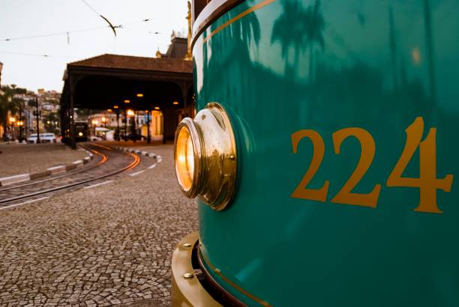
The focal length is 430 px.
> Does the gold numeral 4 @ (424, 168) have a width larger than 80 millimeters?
yes
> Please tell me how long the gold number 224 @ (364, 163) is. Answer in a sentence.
I make the gold number 224 @ (364, 163) about 372 millimeters.
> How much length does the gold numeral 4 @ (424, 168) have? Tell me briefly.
Best guess, 209 millimeters.
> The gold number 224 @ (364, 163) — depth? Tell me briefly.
Roughly 1054 millimeters.
